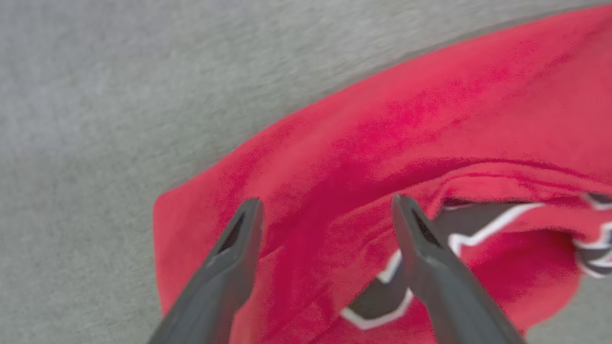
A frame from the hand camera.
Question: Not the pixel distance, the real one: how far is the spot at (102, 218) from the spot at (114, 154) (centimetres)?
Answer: 2.9 centimetres

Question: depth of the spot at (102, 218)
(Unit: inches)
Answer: 5.9 inches

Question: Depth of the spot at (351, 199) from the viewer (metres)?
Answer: 0.124 metres

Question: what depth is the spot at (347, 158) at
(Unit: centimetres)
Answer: 12.5 centimetres

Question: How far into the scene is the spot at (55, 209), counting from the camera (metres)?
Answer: 0.152 metres

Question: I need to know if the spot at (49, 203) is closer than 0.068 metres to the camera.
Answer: no

